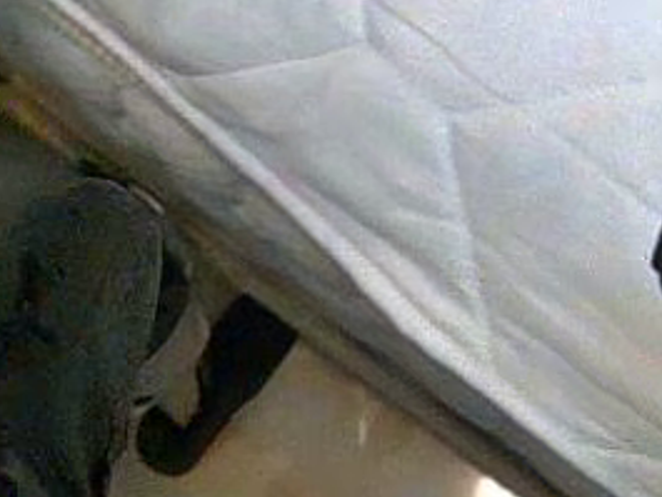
- Looking at this photo, is the point at [58, 478] or the point at [578, 1] farther from where the picture was taken? Reply in plain English.
- Looks like the point at [578, 1].
